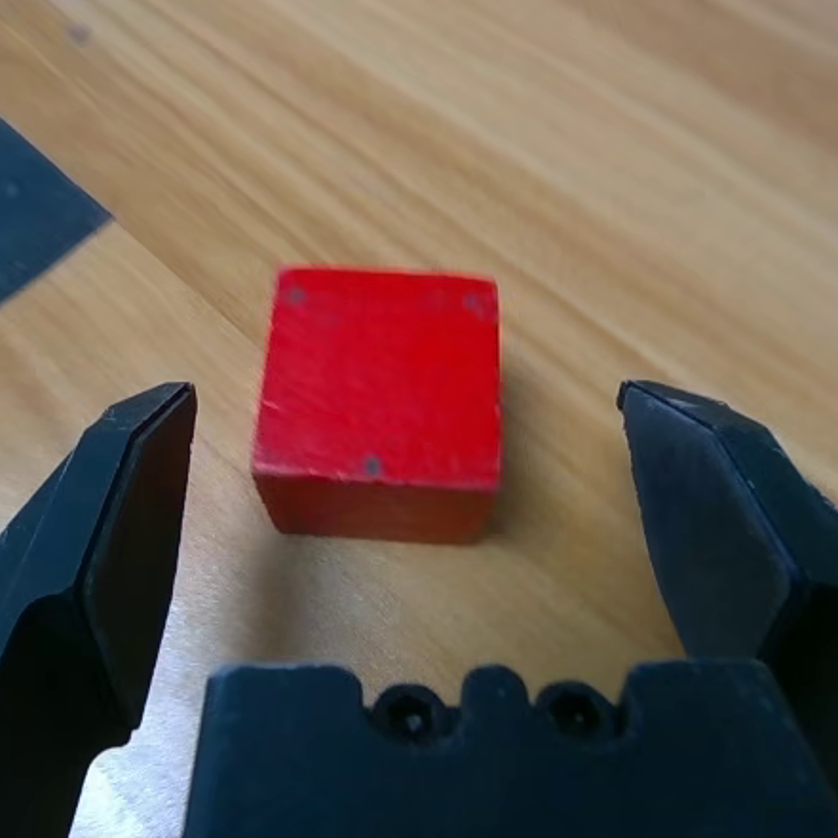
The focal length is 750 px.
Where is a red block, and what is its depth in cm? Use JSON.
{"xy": [382, 403], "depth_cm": 11.8}
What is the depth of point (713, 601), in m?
0.092
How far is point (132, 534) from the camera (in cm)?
9.2
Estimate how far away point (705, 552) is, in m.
0.094
